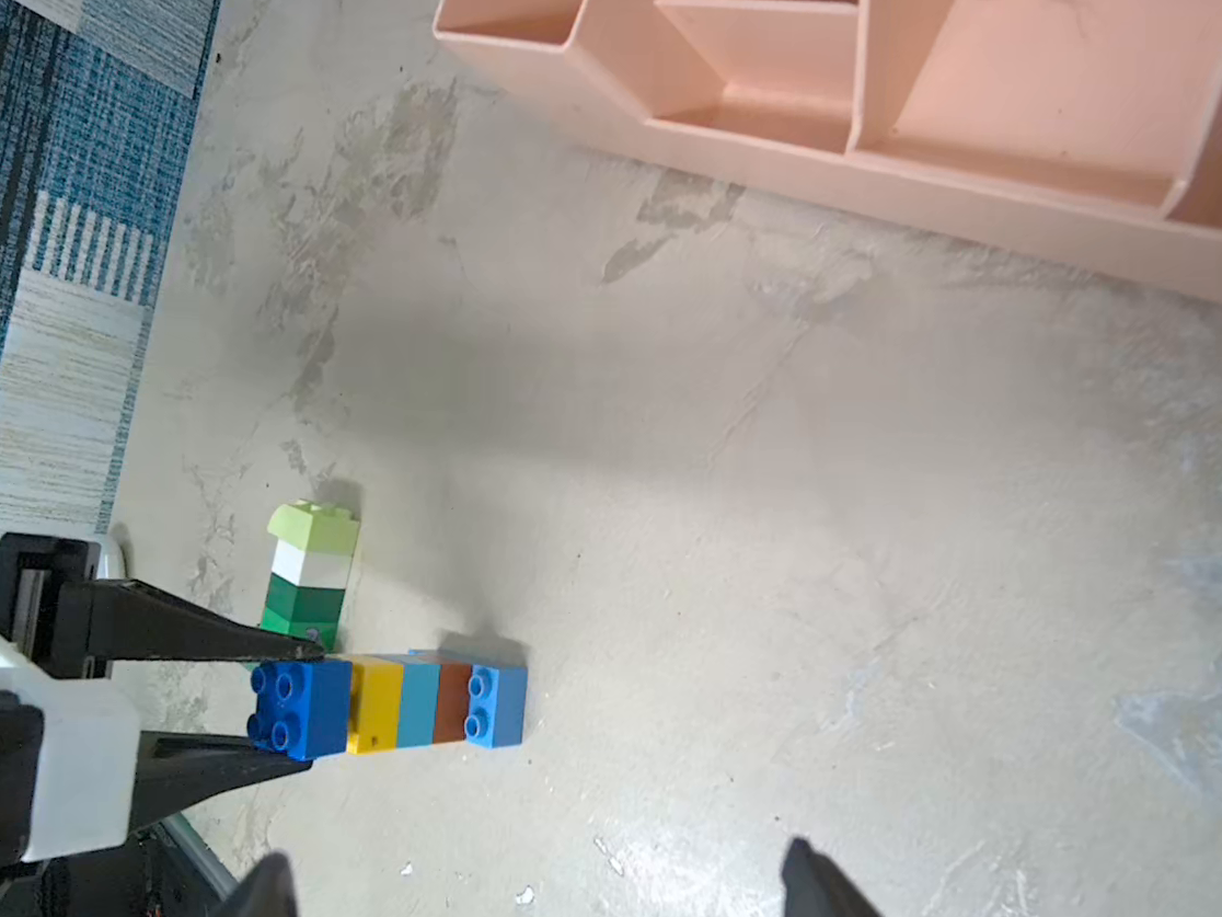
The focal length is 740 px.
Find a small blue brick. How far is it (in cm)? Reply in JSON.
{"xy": [304, 692], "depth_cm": 26.5}
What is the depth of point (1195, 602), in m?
0.189
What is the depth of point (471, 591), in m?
0.366
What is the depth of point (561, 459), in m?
0.338
